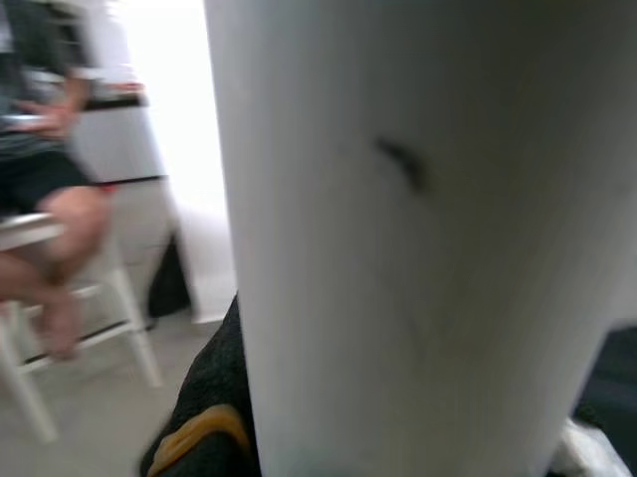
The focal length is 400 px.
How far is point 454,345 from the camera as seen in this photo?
0.160 ft

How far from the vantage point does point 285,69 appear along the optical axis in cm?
4.2

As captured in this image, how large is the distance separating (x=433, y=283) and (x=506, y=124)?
18 mm

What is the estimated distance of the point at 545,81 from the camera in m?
0.04

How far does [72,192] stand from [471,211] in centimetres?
101.8

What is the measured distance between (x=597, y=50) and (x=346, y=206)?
27mm

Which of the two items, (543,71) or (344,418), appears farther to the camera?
(344,418)

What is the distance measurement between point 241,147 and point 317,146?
1.2 centimetres

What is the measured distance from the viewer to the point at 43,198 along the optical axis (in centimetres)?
87.7

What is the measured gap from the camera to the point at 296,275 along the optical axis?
51 millimetres

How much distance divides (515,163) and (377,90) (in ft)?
0.05

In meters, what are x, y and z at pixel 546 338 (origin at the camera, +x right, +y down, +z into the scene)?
(0.028, 0.013, 0.049)

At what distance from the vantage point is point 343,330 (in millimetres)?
50

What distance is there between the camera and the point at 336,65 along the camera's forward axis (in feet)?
0.13

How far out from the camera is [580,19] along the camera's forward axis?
0.115ft

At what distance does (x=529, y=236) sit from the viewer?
4.2 centimetres

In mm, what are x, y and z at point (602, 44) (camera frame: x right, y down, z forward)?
(25, -17, 36)

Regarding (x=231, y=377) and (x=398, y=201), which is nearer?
(x=398, y=201)

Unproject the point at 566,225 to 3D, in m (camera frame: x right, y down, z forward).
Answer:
(0.026, -0.001, 0.042)

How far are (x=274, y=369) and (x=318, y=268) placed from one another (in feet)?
0.07
